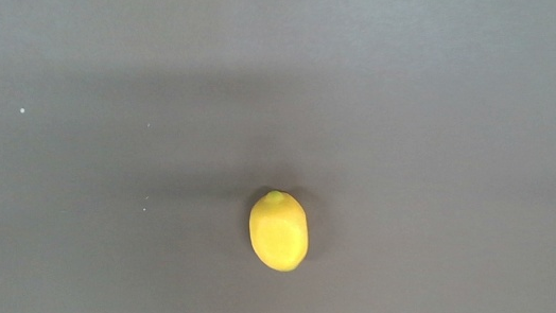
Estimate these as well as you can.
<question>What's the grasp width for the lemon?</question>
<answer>In reality, the lemon is 5.8 cm wide.</answer>
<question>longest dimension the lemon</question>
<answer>Judging from the image, the lemon is about 8.5 cm long.</answer>
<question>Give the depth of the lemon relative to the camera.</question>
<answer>The z-distance from the camera to the lemon is 41.7 cm.</answer>
